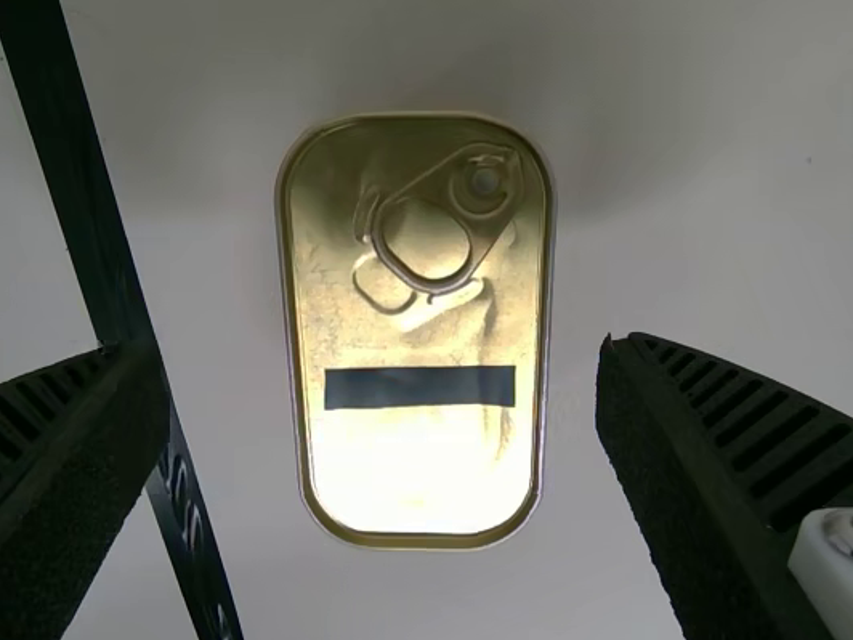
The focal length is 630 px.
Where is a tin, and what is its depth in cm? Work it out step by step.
Pixel: (419, 465)
Edge pixels: (286, 331), (547, 331)
Span in pixels = 547 - 286 = 261 px
True span ≈ 5.8 cm
Distance from the camera = focal length × true span / span in pixels = 630 × 5.8 / 261 = 14.0 cm
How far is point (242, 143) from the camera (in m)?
0.171
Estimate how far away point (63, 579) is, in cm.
8.0
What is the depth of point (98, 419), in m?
0.091
